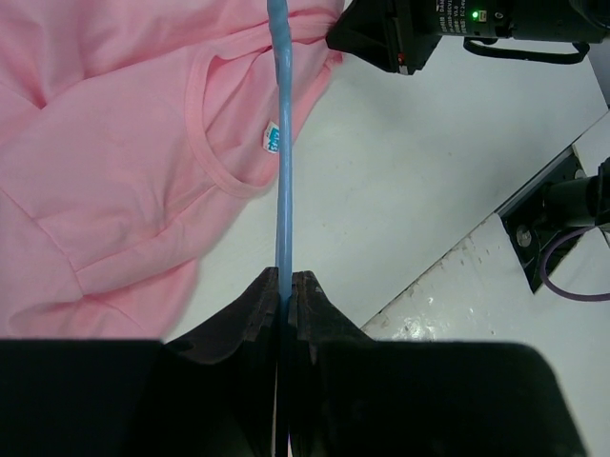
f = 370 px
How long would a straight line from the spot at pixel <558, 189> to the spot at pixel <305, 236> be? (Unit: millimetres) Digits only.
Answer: 359
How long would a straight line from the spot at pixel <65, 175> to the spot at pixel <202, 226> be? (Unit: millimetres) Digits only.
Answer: 100
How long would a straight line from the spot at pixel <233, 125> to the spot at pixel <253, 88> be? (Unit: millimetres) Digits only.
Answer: 37
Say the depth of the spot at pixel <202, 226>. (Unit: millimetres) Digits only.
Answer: 284
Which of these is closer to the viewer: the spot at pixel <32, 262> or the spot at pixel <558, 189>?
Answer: spot at pixel <32, 262>
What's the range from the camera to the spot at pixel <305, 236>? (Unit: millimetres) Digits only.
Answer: 347
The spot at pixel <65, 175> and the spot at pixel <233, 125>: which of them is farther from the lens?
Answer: spot at pixel <233, 125>
